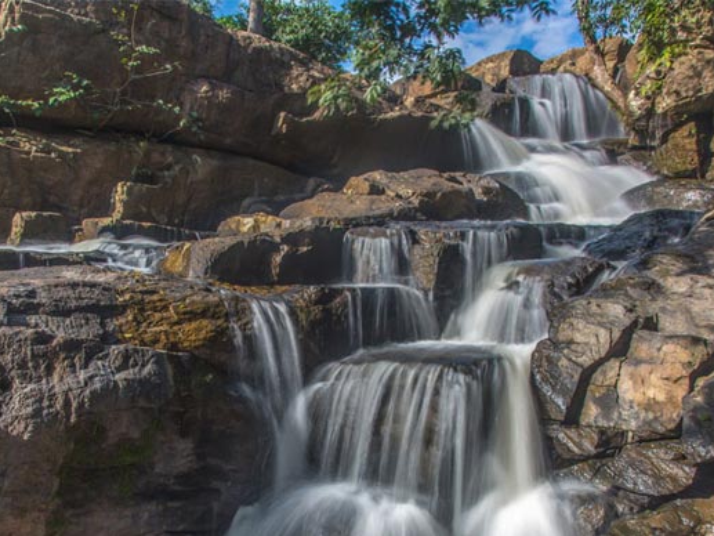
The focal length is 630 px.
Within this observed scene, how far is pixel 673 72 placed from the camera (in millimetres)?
10819

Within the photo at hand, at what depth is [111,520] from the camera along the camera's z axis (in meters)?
4.21

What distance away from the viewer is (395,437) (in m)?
5.47

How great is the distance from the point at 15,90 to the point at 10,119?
0.54 m

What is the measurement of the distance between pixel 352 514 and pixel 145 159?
26.4 ft

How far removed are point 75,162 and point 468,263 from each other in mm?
6634

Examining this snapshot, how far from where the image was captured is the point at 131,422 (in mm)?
4279

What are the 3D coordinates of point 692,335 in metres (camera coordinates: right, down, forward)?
(2.63, 0.53, 5.21)

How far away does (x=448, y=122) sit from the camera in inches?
286

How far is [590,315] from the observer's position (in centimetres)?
561

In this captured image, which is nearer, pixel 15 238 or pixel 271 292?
pixel 271 292

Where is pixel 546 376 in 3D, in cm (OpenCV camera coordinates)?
(160, 92, 552)

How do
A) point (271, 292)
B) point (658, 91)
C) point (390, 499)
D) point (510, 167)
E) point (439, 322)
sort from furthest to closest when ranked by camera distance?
1. point (510, 167)
2. point (658, 91)
3. point (439, 322)
4. point (271, 292)
5. point (390, 499)

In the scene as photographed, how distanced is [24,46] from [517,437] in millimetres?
9319

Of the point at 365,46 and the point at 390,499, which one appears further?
the point at 365,46

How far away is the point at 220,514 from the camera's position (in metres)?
4.80

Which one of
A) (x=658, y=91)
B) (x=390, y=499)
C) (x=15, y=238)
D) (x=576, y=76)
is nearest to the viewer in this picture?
(x=390, y=499)

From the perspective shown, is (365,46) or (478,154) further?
(478,154)

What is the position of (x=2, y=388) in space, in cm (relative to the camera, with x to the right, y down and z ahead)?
(-223, 76, 379)

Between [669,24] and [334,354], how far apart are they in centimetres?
564

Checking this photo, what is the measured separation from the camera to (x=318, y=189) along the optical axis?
12.6m

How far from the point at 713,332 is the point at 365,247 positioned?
13.7 ft

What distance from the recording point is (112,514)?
4226 mm
